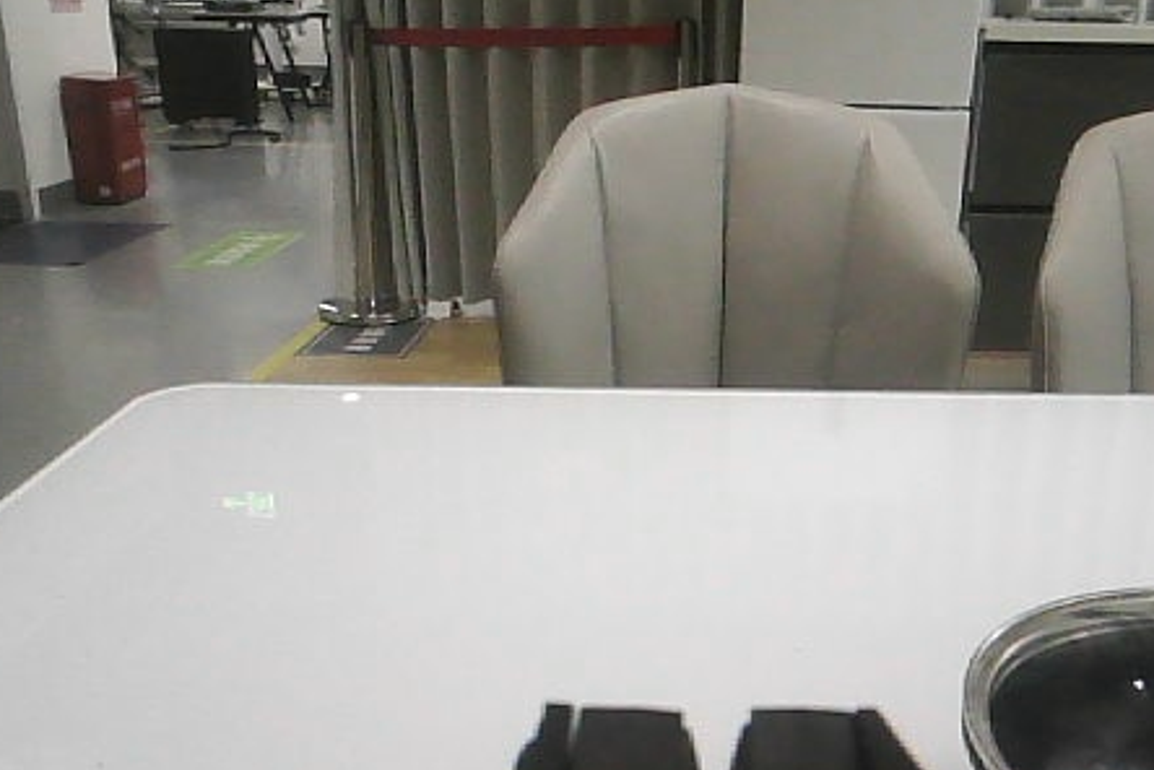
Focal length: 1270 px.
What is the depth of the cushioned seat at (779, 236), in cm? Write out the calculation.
Physical size: about 44.3 cm
Opposite edges: (505, 236), (960, 236)
Apparent size = 960 - 505 = 455 px
Distance from the camera = focal length * physical size / apparent size = 1270 * 44.3 / 455 = 123.7 cm
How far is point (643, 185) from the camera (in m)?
1.295
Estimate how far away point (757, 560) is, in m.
0.642
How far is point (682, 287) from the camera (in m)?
1.322
